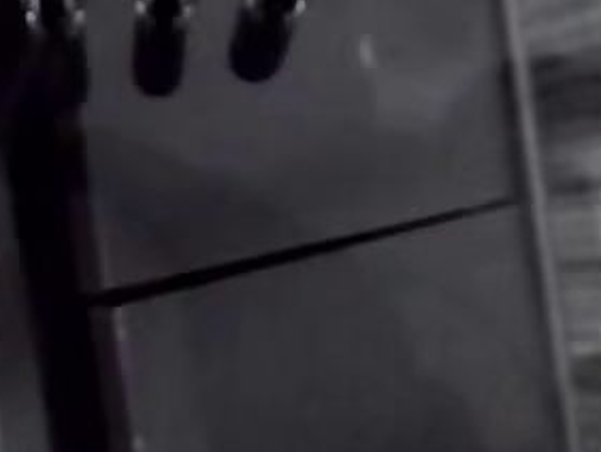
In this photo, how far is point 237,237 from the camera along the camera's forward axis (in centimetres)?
25.3

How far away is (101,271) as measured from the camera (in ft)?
0.672

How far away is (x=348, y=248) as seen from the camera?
307 mm

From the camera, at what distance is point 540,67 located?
645 millimetres

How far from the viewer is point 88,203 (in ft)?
0.663

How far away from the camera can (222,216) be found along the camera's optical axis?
0.812 feet

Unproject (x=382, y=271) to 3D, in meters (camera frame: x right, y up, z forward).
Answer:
(0.038, -0.021, 0.327)

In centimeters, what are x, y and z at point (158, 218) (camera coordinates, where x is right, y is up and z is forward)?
(-5.0, 0.3, 22.4)

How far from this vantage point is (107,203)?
0.208 m

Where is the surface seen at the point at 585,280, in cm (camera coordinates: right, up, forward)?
(25.3, -4.7, 65.9)

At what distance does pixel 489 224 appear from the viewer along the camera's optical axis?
1.362ft

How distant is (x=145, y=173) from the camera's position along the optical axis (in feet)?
0.722
